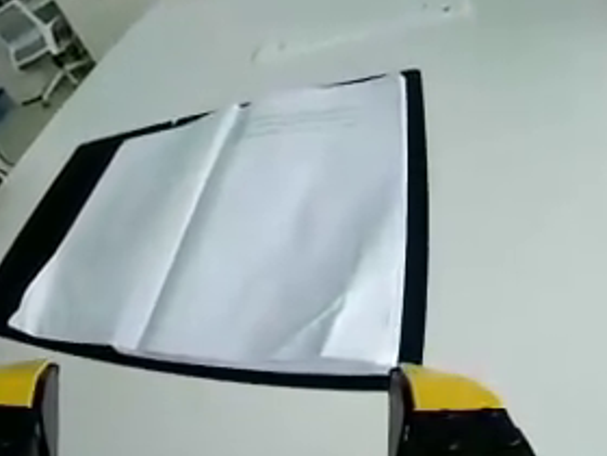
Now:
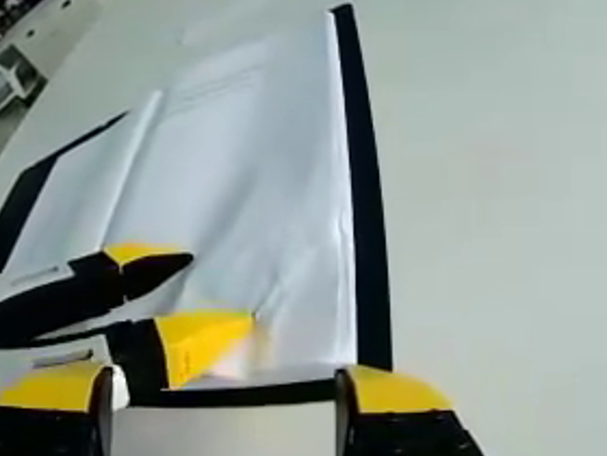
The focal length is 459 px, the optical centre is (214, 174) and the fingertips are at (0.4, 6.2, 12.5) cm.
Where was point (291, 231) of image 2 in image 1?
[356, 260]
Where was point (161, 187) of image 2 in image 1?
[240, 200]
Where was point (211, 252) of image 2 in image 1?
[285, 265]
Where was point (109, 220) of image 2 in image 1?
[190, 216]
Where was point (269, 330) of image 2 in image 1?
[329, 331]
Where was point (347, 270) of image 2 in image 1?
[399, 294]
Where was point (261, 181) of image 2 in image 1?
[333, 215]
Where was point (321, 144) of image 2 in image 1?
[386, 195]
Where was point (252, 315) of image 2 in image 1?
[317, 318]
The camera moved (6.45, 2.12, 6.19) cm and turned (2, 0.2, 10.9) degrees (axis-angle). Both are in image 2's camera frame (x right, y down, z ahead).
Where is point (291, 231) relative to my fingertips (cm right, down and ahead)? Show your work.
In image 1: (356, 260)
Lens distortion: too large to triangulate
Depth ≈ 22.6 cm
Right of the camera = (x - centre x) * depth / focal length = (291 - 214) * 22.6 / 459 = 3.8 cm
Down from the camera = (y - centre y) * depth / focal length = (231 - 174) * 22.6 / 459 = 2.8 cm
From the fingertips = (right, down, depth) - fingertips = (3.8, 2.8, 22.6) - (0.4, 6.2, 12.5) = (3.4, -3.4, 10.1) cm
Between the fingers? no
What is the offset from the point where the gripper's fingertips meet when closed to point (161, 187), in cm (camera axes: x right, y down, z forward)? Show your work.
In image 1: (240, 200)
Lens distortion: small
Without the rotation = (240, 200) rotated by (-2, -0.2, -10.9) degrees = (244, 211)
Shift in x = 244 - 161 = 83 px
Pixels from centre = 244 - 214 = 30 px
Depth = (focal length * move right - pixels from centre * move ahead) / shift = (459 * 6.45 - 30 * 6.19) / 83 = (2960.55 - 185.7) / 83 = 2774.85 / 83 = 33.4 cm
Right of the camera = (x - centre x) * depth / focal length = (161 - 214) * 33.4 / 459 = -3.9 cm
Down from the camera = (y - centre y) * depth / focal length = (187 - 174) * 33.4 / 459 = 0.9 cm
From the fingertips = (right, down, depth) - fingertips = (-3.9, 0.9, 33.4) - (0.4, 6.2, 12.5) = (-4.3, -5.3, 20.9) cm
Between the fingers? no
